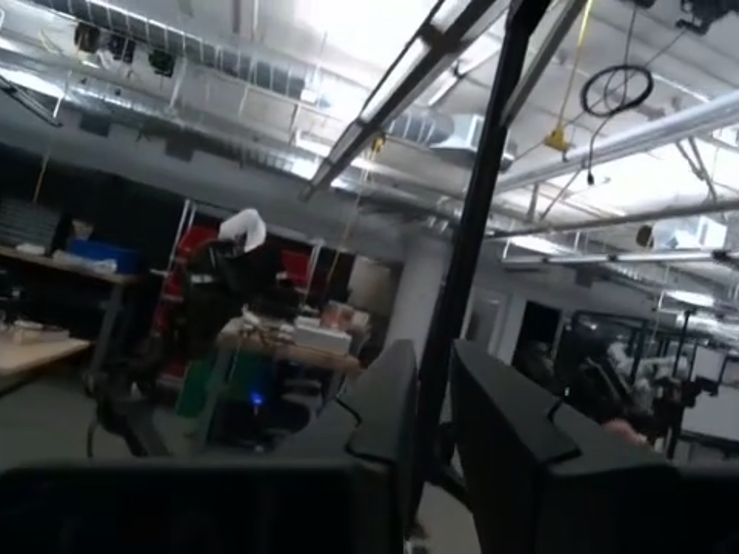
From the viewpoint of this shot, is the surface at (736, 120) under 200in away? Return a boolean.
True
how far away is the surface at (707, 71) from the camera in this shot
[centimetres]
About 273.1cm.
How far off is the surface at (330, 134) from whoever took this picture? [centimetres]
About 456.5cm.
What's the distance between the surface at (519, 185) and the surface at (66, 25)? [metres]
About 3.915m.
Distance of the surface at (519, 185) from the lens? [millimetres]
About 4298mm.
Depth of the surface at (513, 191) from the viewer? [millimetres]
About 4610mm.
